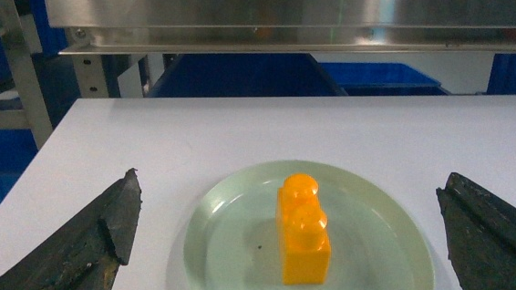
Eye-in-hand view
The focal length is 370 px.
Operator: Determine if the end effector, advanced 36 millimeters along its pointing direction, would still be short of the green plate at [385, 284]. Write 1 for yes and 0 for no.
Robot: 1
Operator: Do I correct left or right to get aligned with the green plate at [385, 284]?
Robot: Right.
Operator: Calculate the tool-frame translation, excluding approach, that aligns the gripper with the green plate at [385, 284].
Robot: 84 millimeters right and 172 millimeters down.
